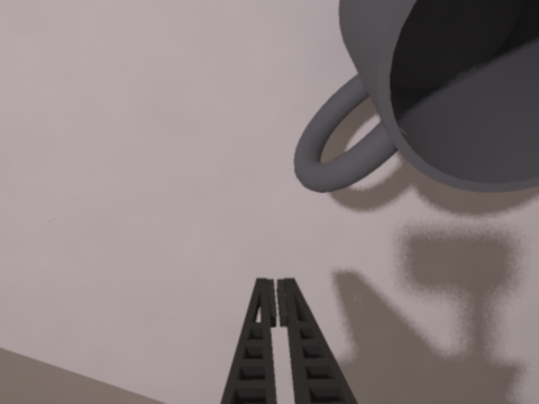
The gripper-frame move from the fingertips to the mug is 79 millimetres to the right, 32 millimetres up and 73 millimetres forward.
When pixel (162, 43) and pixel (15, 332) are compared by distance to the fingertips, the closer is pixel (162, 43).
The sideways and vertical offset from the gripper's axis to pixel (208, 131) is 24 millimetres to the left and 5 millimetres up.
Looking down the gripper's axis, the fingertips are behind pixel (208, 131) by 98 millimetres.
